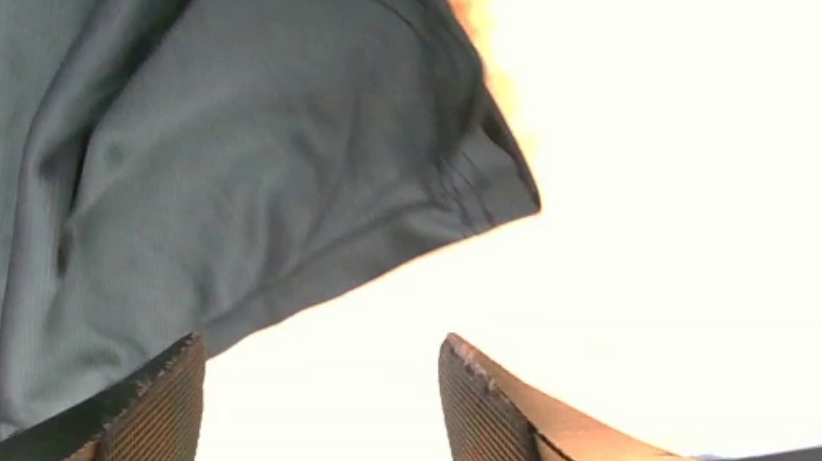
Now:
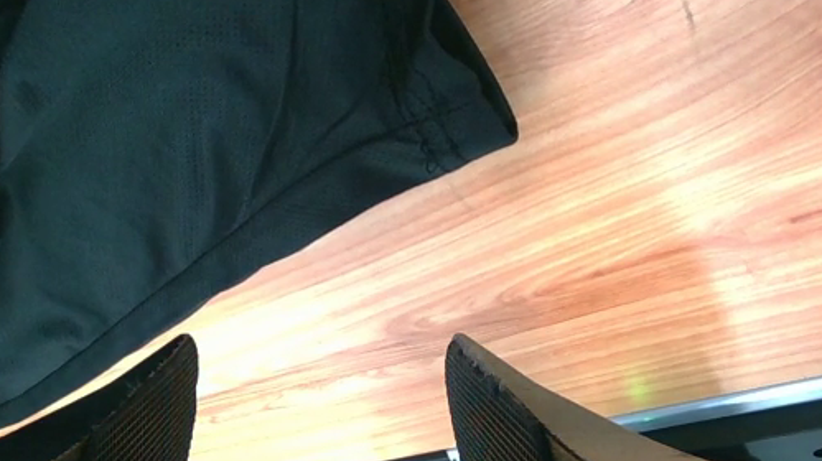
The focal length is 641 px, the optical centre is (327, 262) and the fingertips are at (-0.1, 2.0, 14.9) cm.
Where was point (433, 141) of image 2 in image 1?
[469, 209]
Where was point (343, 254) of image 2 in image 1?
[379, 304]
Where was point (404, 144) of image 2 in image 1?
[443, 211]
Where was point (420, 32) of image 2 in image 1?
[469, 122]
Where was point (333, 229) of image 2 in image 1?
[373, 279]
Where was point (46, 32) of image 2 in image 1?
[143, 102]
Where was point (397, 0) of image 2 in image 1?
[451, 96]
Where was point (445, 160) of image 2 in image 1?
[478, 225]
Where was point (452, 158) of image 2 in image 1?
[483, 224]
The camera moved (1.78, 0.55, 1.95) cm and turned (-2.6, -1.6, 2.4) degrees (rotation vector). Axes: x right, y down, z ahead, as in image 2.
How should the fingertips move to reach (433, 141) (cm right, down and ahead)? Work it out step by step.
Same point in image 1: (469, 209)
Lens distortion: small
With the camera's turn undone = (469, 209) rotated by (2.6, 1.6, -2.4) degrees = (486, 173)
Parallax in x = 486 - 433 = 53 px
Pixels from centre = 486 - 327 = 159 px
Depth = (focal length · move right - pixels from centre · move ahead) / parallax = (641 · 1.78 - 159 · 1.95) / 53 = (1140.98 - 310.05) / 53 = 830.93 / 53 = 15.7 cm
Right of the camera = (x - centre x) · depth / focal length = (433 - 327) · 15.7 / 641 = 2.6 cm
Down from the camera = (y - centre y) · depth / focal length = (141 - 262) · 15.7 / 641 = -3.0 cm
Offset = (right, down, depth) - fingertips = (2.6, -3.0, 15.7) - (-0.1, 2.0, 14.9) = (2.7, -5.0, 0.8) cm
Between the fingers? no
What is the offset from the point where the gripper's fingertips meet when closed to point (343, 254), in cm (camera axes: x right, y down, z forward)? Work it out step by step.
Same point in image 1: (379, 304)
Lens distortion: small
With the camera's turn undone = (379, 304) rotated by (2.6, 1.6, -2.4) degrees = (398, 272)
Parallax in x = 398 - 343 = 55 px
Pixels from centre = 398 - 327 = 71 px
Depth = (focal length · move right - pixels from centre · move ahead) / parallax = (641 · 1.78 - 71 · 1.95) / 55 = (1140.98 - 138.45) / 55 = 1002.53 / 55 = 18.2 cm
Right of the camera = (x - centre x) · depth / focal length = (343 - 327) · 18.2 / 641 = 0.5 cm
Down from the camera = (y - centre y) · depth / focal length = (254 - 262) · 18.2 / 641 = -0.2 cm
Offset = (right, down, depth) - fingertips = (0.5, -0.2, 18.2) - (-0.1, 2.0, 14.9) = (0.6, -2.2, 3.3) cm
Between the fingers? no
